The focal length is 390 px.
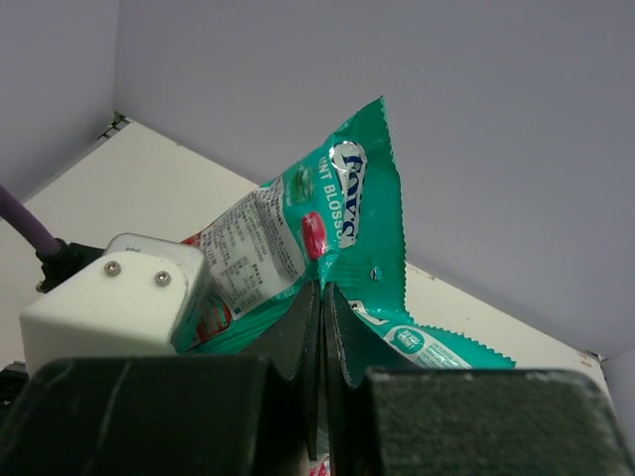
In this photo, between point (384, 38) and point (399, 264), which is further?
point (384, 38)

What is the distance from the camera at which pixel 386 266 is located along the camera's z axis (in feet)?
0.492

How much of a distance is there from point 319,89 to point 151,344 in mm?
561

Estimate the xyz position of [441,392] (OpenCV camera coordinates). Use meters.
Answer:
(0.010, 0.012, 0.032)

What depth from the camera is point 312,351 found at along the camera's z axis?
0.085 metres

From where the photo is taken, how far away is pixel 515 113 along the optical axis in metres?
0.583

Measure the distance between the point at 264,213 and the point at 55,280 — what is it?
3.45 inches

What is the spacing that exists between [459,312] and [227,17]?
0.659 meters

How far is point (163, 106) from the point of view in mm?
697

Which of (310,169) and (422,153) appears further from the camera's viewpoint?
(422,153)

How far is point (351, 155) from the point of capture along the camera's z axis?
14.9cm

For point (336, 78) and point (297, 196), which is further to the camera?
point (336, 78)

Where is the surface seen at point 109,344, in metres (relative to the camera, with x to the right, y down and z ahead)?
(-0.078, 0.036, 0.140)

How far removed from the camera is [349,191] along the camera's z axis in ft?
0.486

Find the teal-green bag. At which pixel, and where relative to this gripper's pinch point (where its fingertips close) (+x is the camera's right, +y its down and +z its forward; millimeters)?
[347,228], offset (10, -24, -1)

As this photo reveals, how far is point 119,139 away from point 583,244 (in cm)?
85.6

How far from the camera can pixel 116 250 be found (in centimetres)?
15.5

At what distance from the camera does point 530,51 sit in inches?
20.66
